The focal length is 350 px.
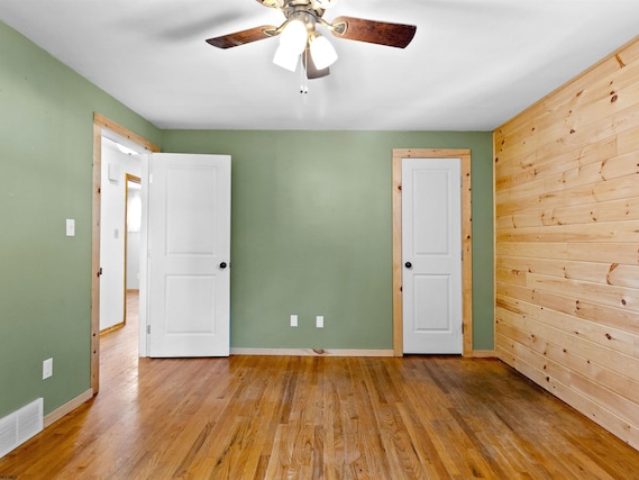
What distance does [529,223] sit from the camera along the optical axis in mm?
3026

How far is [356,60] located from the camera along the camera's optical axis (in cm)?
230

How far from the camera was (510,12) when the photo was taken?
180cm

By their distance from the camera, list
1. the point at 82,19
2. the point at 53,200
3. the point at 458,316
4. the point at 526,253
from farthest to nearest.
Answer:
the point at 458,316 > the point at 526,253 > the point at 53,200 > the point at 82,19

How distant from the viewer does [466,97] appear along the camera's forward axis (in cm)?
283

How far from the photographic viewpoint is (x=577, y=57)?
7.25 feet

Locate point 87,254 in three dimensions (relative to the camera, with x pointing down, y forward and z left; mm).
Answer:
(109, 2646, 1734)

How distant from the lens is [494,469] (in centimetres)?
182

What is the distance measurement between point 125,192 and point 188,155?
2.04 metres

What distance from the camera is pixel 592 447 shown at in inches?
78.6

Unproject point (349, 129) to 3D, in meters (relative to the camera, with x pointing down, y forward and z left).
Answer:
(-1.17, 3.71, -0.33)

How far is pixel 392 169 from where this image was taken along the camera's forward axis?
3.70 metres

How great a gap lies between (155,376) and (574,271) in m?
3.50

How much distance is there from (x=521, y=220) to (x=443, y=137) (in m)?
1.19

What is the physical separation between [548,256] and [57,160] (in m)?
3.67

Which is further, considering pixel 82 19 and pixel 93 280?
pixel 93 280

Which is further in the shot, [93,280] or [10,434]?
[93,280]

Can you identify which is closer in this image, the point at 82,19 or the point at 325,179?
the point at 82,19

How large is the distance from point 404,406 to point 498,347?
162 centimetres

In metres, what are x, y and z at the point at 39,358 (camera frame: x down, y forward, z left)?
(0.75, 2.24, 1.76)

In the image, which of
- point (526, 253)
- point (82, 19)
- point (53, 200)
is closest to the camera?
point (82, 19)

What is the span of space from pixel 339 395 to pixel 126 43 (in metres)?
2.81

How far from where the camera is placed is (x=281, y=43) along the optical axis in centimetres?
159
